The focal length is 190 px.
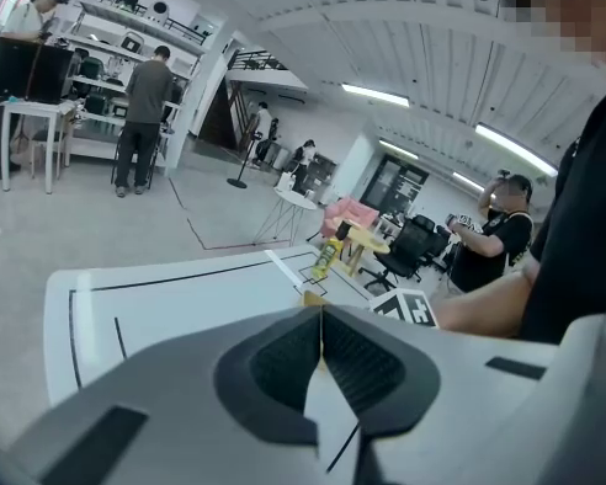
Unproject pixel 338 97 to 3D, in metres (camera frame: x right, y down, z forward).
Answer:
(0.796, -3.443, 3.585)

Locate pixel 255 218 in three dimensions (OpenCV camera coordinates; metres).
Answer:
(-0.673, -0.331, 2.587)

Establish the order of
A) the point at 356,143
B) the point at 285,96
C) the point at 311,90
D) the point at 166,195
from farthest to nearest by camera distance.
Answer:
the point at 285,96 > the point at 356,143 > the point at 311,90 > the point at 166,195

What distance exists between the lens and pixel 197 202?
2.199 m

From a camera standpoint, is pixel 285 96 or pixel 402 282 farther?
pixel 285 96

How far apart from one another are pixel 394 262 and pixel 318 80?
13.339ft

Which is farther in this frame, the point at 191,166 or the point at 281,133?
the point at 281,133

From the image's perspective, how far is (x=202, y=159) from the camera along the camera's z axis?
120.63 inches

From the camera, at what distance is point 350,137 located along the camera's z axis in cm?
406.5

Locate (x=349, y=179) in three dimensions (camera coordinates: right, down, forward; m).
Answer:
(1.229, -1.687, 4.661)

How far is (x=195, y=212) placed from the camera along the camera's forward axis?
6.573ft

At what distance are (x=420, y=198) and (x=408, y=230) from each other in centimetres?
243.7

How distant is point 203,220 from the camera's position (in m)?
1.960

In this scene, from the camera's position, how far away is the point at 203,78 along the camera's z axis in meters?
1.970

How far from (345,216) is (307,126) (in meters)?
3.263

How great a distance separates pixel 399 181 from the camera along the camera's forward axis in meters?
4.176

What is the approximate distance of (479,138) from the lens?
1910mm

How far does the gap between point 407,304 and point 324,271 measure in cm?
39.7

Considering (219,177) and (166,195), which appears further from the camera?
(219,177)

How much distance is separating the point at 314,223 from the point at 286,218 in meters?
0.669

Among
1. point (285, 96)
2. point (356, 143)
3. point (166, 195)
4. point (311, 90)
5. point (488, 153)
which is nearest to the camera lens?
point (166, 195)

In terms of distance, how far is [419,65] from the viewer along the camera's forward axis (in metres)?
1.437

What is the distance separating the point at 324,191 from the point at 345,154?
1.088 m
